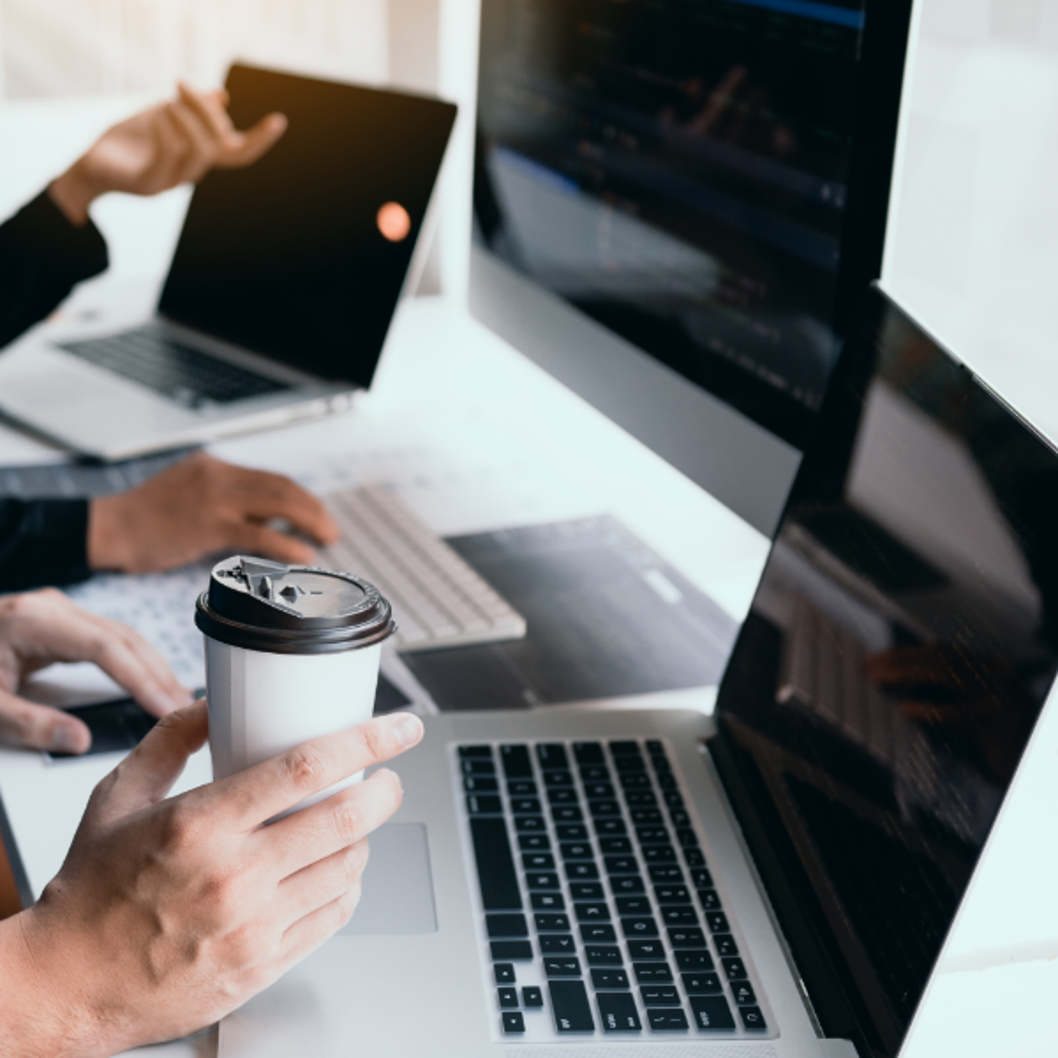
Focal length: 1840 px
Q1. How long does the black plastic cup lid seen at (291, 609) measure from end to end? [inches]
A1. Approximately 3.6 inches.

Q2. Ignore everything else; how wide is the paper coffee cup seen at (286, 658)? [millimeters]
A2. Approximately 87 millimeters.

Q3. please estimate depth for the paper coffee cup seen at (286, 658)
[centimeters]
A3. Approximately 82.9 centimeters.

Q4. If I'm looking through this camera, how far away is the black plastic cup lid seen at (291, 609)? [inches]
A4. Approximately 32.5 inches.

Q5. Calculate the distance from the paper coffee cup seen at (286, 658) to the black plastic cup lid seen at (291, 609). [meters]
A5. Approximately 0.023 meters.

